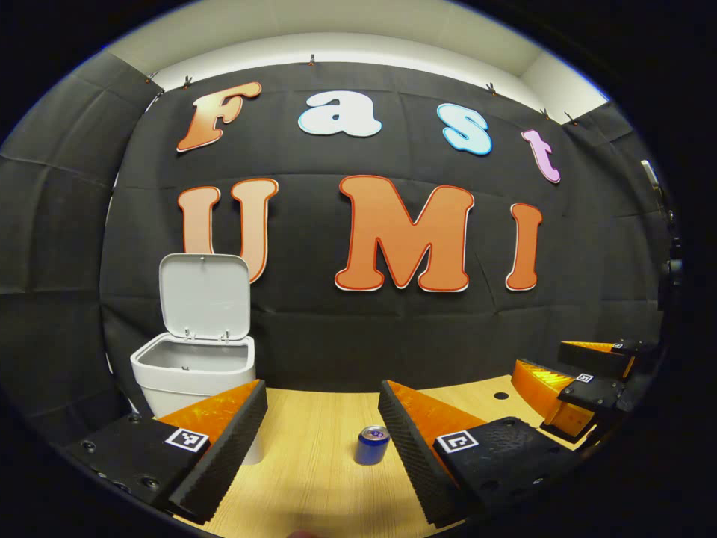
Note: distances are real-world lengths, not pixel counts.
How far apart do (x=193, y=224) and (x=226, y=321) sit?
0.36 metres

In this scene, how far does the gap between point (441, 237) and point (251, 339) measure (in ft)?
1.84

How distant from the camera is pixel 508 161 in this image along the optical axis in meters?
0.62

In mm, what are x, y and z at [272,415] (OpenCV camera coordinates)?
(-238, 498, 555)

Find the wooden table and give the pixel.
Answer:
[308,478]

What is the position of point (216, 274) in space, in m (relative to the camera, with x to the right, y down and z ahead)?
(-0.306, 0.013, 0.454)

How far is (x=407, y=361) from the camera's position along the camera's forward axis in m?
0.69

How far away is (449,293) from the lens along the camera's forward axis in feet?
2.13

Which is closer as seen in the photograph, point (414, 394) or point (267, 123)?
point (414, 394)

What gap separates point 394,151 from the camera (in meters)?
0.60

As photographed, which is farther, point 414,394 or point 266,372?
point 266,372

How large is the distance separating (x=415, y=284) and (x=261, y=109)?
2.613 ft

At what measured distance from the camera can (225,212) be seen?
0.58 meters

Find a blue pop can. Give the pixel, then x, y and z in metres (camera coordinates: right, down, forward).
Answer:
(373, 445), at (0.047, 0.398, 0.355)

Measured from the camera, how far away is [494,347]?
0.70 meters

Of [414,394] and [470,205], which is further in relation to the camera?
[470,205]

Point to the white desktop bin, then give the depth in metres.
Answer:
(193, 371), 0.271 metres

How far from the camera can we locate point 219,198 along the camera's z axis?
577 millimetres

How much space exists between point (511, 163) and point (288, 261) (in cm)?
81.7

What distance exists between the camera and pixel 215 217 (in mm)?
583
